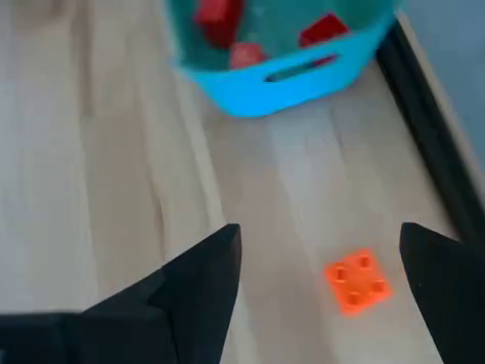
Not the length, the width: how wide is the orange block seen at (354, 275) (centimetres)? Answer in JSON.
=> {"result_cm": 3.2}
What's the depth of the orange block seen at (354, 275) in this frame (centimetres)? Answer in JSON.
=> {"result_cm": 20.0}
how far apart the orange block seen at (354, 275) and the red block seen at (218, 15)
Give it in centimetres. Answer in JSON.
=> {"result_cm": 21.2}
